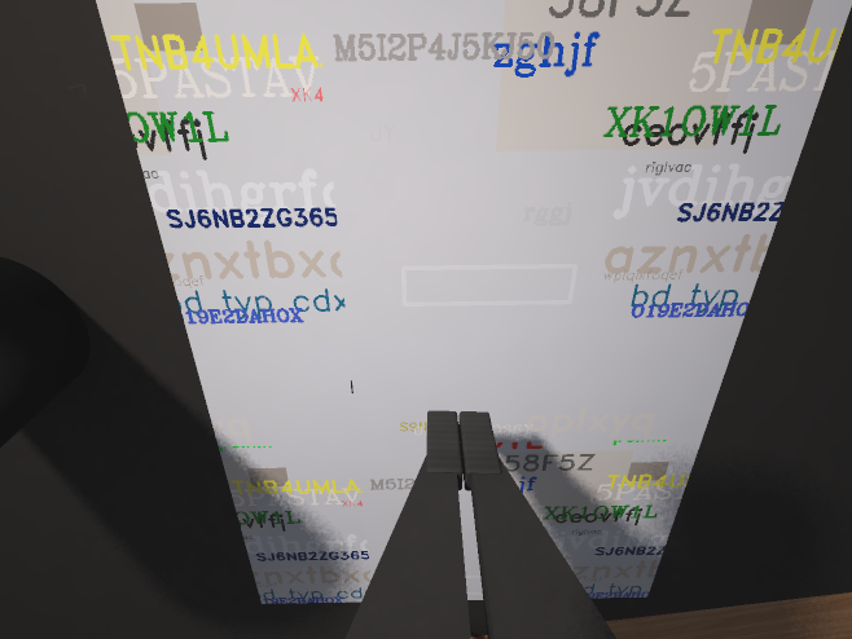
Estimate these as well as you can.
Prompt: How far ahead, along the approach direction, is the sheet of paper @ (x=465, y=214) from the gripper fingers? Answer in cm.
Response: I'd say 3.1 centimetres.

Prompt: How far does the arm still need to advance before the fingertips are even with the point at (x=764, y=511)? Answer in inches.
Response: I'd say 1.6 inches.

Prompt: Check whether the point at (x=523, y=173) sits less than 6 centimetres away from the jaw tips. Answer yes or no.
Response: No.

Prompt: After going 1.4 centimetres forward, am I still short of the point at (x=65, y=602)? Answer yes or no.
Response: Yes.

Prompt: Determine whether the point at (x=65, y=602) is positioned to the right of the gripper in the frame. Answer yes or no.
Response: No.

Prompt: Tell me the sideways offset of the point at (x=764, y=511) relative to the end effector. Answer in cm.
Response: Roughly 15.3 centimetres right for the point at (x=764, y=511).

